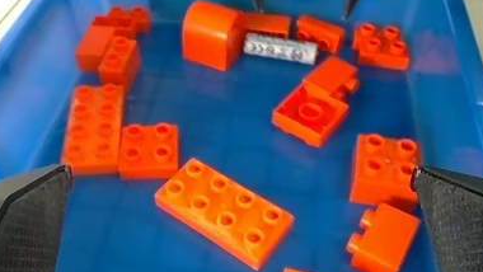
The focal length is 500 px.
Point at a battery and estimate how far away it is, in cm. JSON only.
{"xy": [280, 51], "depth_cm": 30.5}
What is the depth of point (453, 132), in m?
0.216
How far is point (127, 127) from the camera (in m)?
0.262
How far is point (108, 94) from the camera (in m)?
0.279
